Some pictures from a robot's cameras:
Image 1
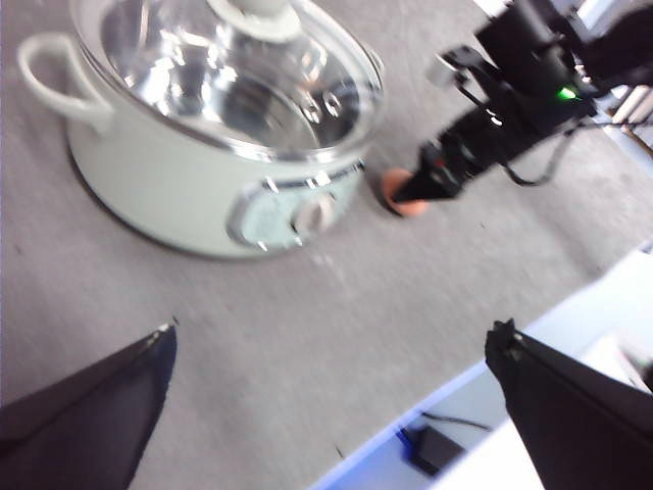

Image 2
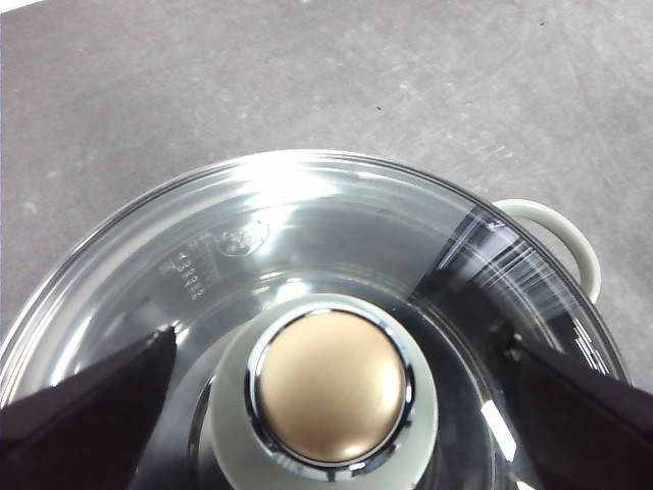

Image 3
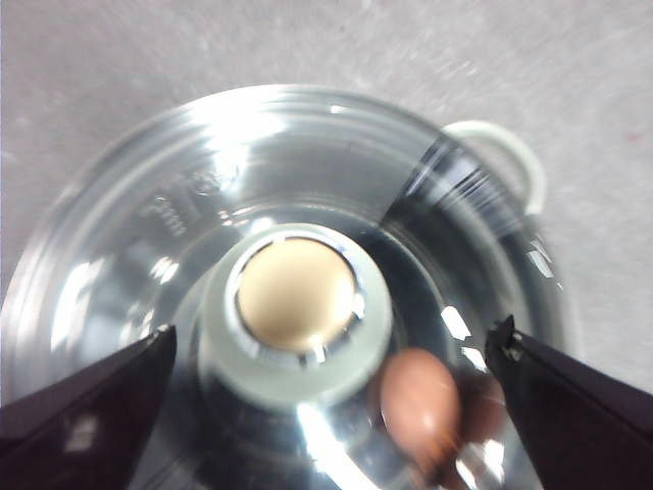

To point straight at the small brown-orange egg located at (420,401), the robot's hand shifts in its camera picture down.
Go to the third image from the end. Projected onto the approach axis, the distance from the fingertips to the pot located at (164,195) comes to 201 millimetres.
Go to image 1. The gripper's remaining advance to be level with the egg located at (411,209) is 392 millimetres.
